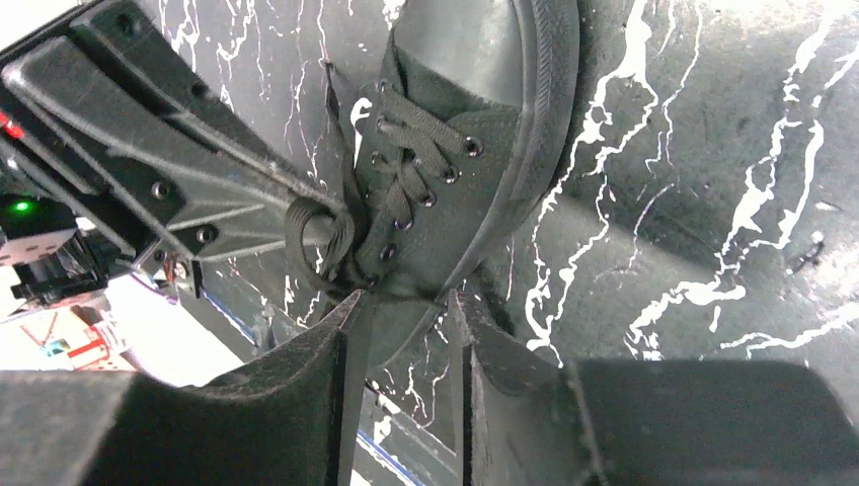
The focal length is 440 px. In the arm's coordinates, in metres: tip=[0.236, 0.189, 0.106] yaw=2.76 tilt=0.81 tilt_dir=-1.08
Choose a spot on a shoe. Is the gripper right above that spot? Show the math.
Shoe: at (449, 177)
Spot straight below the gripper: (529, 227)
Gap right in the picture ~ -0.020 m
Gap up in the picture ~ 0.030 m
Picture right, in the arm's axes = (cos(yaw), sin(yaw)) = (cos(2.76), sin(2.76)) = (-0.928, 0.372)
Picture up, in the arm's axes = (-sin(yaw), cos(yaw)) = (-0.372, -0.928)
Move = gap right * picture right + gap up * picture up = -0.020 * (-0.928, 0.372) + 0.030 * (-0.372, -0.928) = (0.007, -0.035) m
Target = tip + move = (0.236, 0.189) + (0.007, -0.035) = (0.243, 0.154) m
Distance to move = sqrt(0.007**2 + (-0.035)**2) = 0.036 m
Lined up (within 0.02 m)? 0.036 >= 0.02, so no
